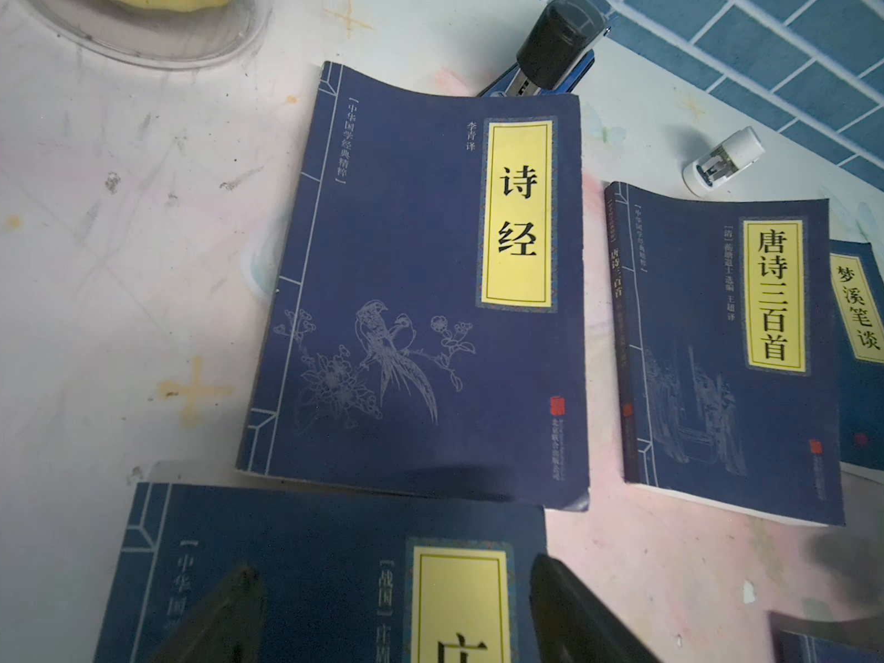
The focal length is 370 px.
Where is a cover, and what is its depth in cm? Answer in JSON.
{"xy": [421, 385], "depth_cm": 14.8}
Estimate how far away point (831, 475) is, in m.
0.20
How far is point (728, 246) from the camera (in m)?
0.23
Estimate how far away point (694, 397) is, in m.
0.20
